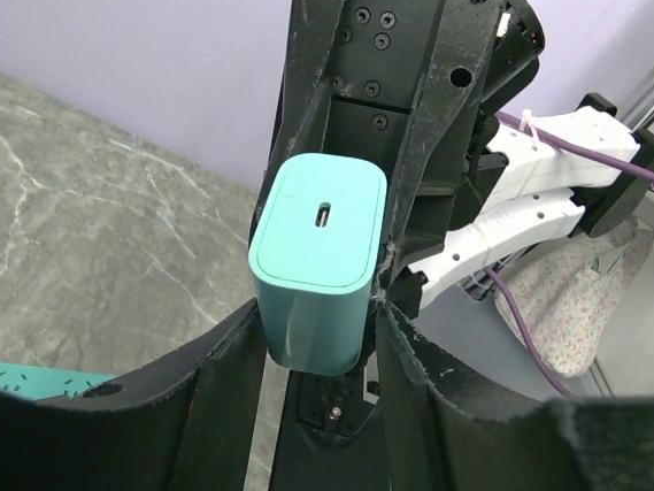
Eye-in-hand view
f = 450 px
From the camera's point of view, is the point at (x=355, y=1) or the point at (x=620, y=274) farther away? Tell me briefly.

I'd go with the point at (x=620, y=274).

distance camera the point at (x=561, y=191)
Tell me briefly.

The camera is 440mm from the point at (x=561, y=191).

How far does the point at (x=101, y=229) sit from the point at (x=355, y=1)? Tell me briefly.

Somewhere around 418mm.

Identify whichever of the point at (x=60, y=174) and the point at (x=76, y=361) lies farther from the camera. Tell me briefly.

The point at (x=60, y=174).

Estimate depth: the point at (x=370, y=426). Tell me briefly.

Somewhere near 463mm.

distance from camera to the point at (x=101, y=229)? Tell me briefly.

I'd say 494mm.

